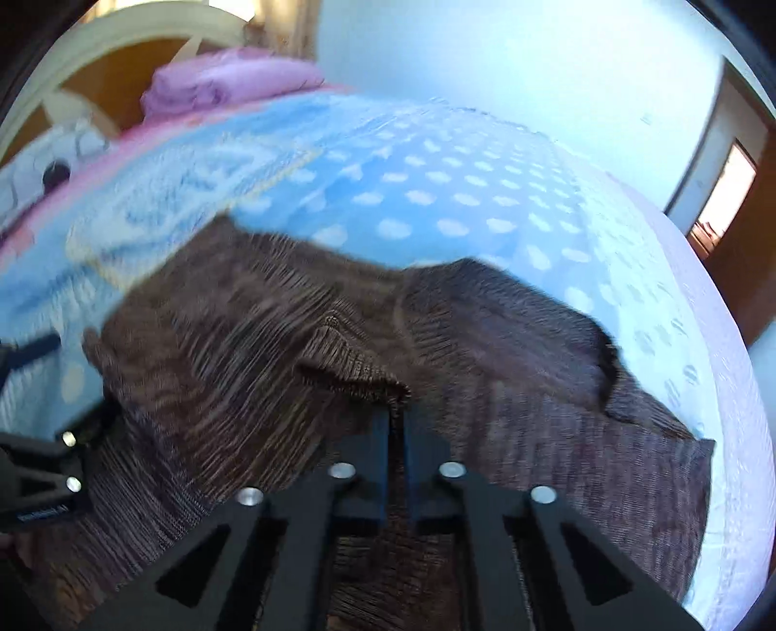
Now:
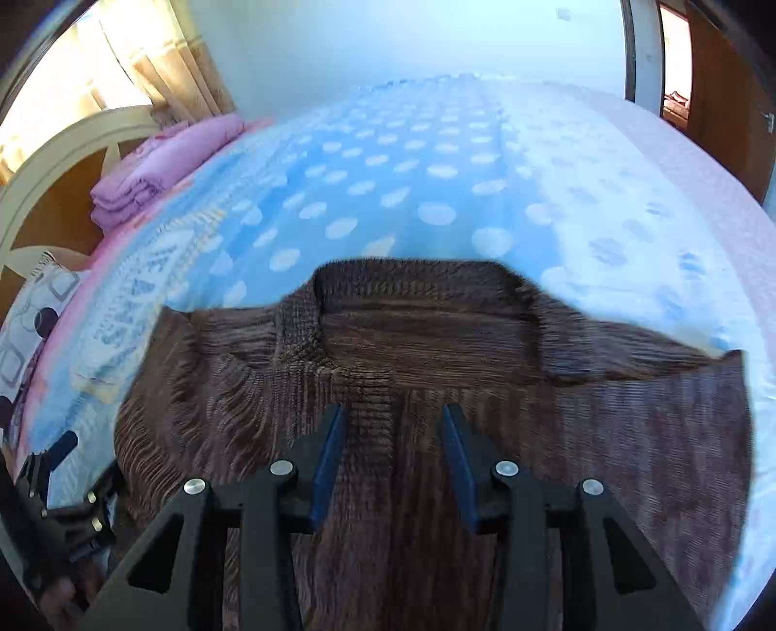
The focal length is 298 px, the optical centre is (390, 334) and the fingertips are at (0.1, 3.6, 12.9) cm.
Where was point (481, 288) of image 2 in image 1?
[575, 333]
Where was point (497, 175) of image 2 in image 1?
[580, 248]
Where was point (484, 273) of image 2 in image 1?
[580, 324]
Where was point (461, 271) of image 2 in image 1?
[565, 314]
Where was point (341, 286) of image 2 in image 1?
[470, 283]
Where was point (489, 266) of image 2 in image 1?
[587, 320]
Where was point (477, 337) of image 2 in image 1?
[569, 367]
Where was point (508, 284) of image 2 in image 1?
[598, 339]
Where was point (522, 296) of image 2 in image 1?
[610, 351]
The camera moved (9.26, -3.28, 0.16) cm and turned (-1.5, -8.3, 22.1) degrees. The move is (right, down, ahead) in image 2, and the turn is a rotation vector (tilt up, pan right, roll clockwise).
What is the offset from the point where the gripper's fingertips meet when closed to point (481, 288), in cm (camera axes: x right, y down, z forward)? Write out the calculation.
Match in image 1: (575, 333)
Lens distortion: too large to triangulate
Depth by eye ≈ 15.7 cm
Right of the camera ≈ 5.0 cm
Down from the camera ≈ -2.5 cm
From the fingertips = (right, down, depth) - fingertips = (5.0, -2.5, 15.7) - (0.1, 3.6, 12.9) = (4.9, -6.1, 2.8) cm
If I closed now, would that point be between the fingertips? no
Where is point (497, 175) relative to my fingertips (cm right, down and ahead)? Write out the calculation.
Match in image 1: (580, 248)
Lens distortion: too large to triangulate
Depth by eye ≈ 23.8 cm
Right of the camera ≈ 10.0 cm
Down from the camera ≈ -14.9 cm
From the fingertips = (right, down, depth) - fingertips = (10.0, -14.9, 23.8) - (0.1, 3.6, 12.9) = (9.9, -18.5, 10.9) cm
If I closed now, would that point be between the fingertips? no
